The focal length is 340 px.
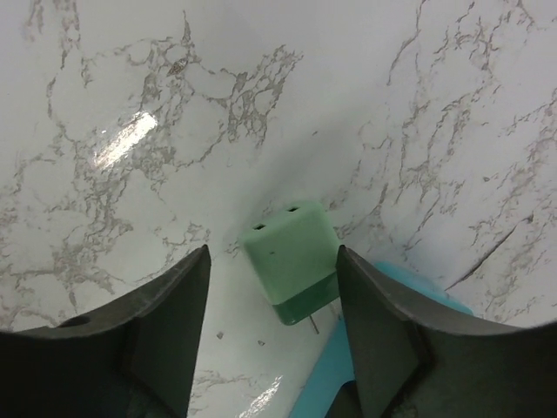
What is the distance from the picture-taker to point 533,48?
17.4cm

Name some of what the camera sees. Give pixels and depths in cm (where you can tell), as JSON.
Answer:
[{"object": "teal power strip", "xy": [348, 370]}, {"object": "green plug adapter", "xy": [293, 258], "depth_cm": 14.8}]

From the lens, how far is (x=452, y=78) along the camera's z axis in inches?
6.77

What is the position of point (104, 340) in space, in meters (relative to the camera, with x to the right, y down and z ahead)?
(-0.031, 0.024, 0.061)

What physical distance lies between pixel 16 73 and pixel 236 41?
0.098 m

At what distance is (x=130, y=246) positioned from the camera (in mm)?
167

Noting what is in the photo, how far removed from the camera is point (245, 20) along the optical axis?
15.6 cm

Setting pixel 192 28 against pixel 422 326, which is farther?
pixel 192 28

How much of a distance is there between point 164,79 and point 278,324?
13.6 centimetres

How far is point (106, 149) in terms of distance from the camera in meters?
0.158

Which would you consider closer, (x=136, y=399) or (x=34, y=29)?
(x=136, y=399)

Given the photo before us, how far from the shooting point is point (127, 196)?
0.163m

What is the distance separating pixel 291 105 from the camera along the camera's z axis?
0.541ft

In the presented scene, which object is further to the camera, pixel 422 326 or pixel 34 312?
pixel 34 312

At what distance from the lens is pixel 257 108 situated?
0.163 meters

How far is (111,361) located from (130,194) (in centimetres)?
11.3

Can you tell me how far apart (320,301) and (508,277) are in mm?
122

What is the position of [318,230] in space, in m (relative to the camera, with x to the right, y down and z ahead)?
(0.018, 0.009, 0.150)
